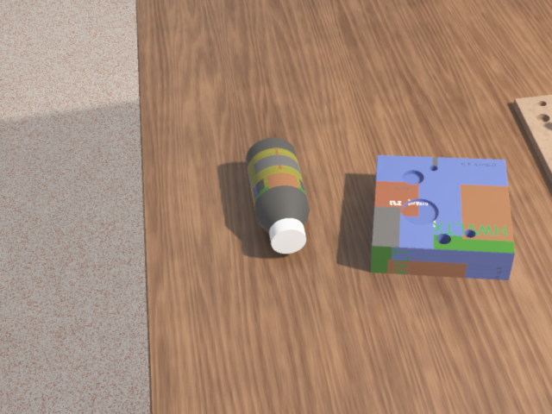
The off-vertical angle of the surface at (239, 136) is 90 deg.
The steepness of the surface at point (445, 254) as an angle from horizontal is 90 deg.
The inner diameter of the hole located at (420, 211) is 31 millimetres.
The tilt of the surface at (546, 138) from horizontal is 0 deg.
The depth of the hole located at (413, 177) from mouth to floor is 5 millimetres.
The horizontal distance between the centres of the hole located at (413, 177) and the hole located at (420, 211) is 43 millimetres.
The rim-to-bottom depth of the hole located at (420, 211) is 3 millimetres.
